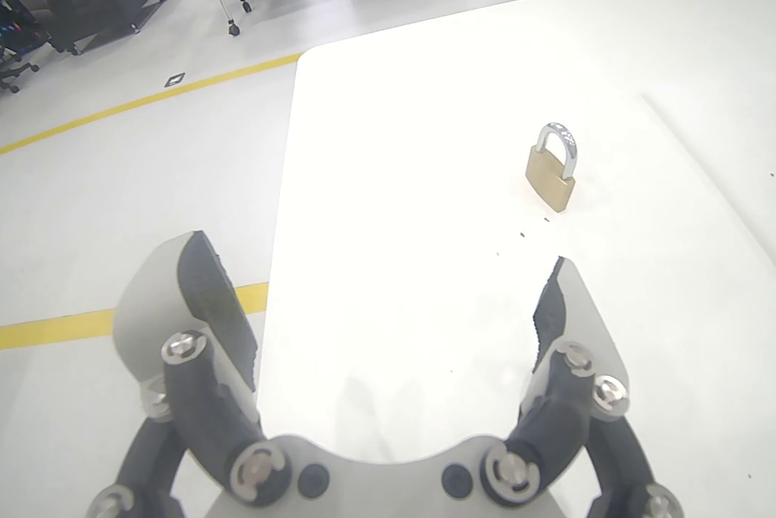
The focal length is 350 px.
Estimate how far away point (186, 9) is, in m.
3.071
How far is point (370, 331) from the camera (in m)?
0.249
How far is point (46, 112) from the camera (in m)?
2.515
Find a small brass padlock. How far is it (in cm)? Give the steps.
Position in the image: (552, 170)
Opposite edges: (528, 160), (574, 171)
Apparent size = sqrt((574 - 528)**2 + (171 - 160)**2) = 47 px
True size ~ 3.5 cm
Distance = focal length * true size / apparent size = 350 * 3.5 / 47 = 26.1 cm
